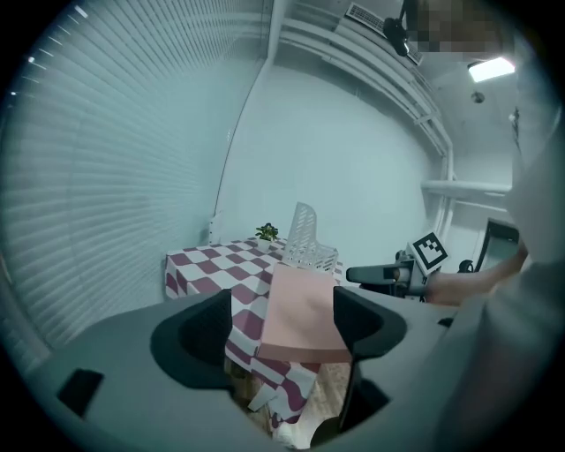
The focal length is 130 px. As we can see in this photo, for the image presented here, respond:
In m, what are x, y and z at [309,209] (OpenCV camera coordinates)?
(0.125, -0.080, 0.606)

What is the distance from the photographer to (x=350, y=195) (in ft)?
3.404

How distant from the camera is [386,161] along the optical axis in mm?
979

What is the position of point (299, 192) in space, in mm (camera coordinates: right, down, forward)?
(140, -281, 1047)

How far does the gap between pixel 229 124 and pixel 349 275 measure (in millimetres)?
1037

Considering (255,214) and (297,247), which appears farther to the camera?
(255,214)

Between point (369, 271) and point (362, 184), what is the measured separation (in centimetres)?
108.3

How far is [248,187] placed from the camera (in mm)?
1050

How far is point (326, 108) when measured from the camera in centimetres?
94.1

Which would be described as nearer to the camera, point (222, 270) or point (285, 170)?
point (222, 270)

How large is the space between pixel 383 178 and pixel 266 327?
138.7cm

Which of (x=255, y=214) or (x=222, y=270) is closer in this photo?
(x=222, y=270)

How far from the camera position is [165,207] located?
0.386 m

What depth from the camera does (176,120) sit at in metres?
0.285

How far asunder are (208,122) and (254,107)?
30.11 inches

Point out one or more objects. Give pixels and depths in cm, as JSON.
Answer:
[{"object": "folder", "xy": [299, 309], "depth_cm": 29.4}]

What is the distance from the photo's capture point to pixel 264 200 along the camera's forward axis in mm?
1065

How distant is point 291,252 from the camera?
2.142ft
